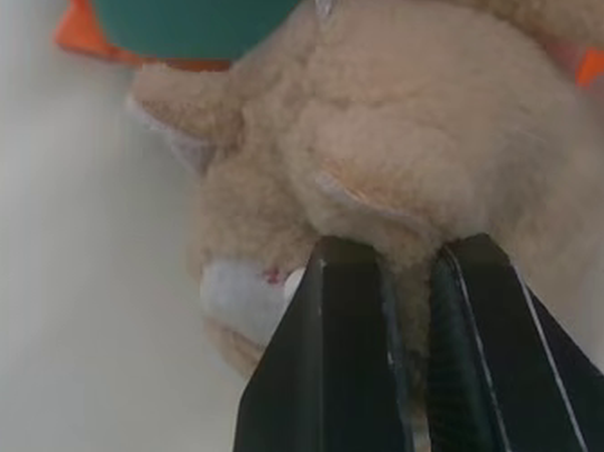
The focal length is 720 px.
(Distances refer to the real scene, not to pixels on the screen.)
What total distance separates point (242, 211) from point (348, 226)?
24 mm

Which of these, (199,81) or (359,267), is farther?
(199,81)

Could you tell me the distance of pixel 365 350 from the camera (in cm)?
6.9

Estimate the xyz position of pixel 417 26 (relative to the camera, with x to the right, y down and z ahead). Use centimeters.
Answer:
(1.6, -2.8, 9.7)

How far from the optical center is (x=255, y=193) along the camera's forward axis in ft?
0.33

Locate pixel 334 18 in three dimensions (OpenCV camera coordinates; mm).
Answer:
(4, -29, 98)

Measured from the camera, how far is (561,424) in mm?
63

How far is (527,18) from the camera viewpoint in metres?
0.11

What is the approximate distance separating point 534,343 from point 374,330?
0.02 meters

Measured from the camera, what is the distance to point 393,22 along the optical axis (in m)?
0.10

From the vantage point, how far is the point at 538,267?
4.36 inches

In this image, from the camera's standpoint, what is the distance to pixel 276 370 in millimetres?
70

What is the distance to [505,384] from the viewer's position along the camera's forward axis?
0.214ft

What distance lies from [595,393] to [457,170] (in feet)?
0.10

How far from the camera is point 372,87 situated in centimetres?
9.0

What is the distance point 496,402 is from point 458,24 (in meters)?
0.06

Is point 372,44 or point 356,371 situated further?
point 372,44

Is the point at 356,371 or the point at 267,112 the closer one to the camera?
the point at 356,371

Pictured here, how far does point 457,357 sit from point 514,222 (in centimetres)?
3.5

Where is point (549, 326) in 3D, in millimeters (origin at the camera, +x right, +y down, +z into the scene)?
(25, 10, 72)
